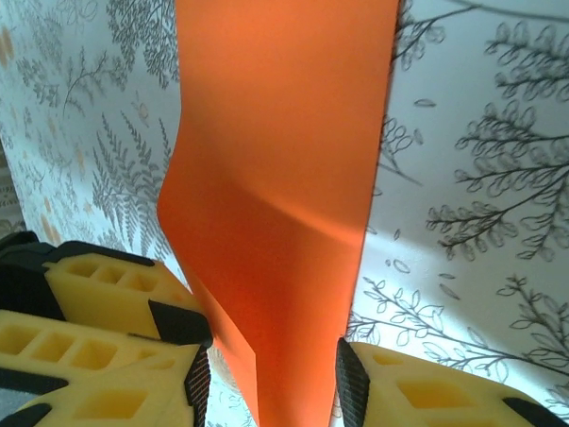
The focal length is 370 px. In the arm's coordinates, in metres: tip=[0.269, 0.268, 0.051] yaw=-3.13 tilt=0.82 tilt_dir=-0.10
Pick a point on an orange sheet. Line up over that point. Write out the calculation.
Orange sheet: at (263, 205)
Spot straight below the gripper: (363, 298)
Error right in the picture: about -0.044 m
Error up in the picture: about 0.022 m
Picture right, in the arm's axes = (cos(yaw), sin(yaw)) = (cos(-3.13), sin(-3.13)) = (-1.000, -0.012)
Picture up, in the arm's axes = (-sin(yaw), cos(yaw)) = (0.012, -1.000)
Move = error right * picture right + error up * picture up = -0.044 * (-1.000, -0.012) + 0.022 * (0.012, -1.000) = (0.044, -0.021) m
Goal = tip + move = (0.269, 0.268) + (0.044, -0.021) = (0.313, 0.247) m
Distance to move = sqrt(0.044^2 + (-0.021)^2) = 0.049 m
Lined up before moving (within 0.02 m)? 0.049 >= 0.02, so no
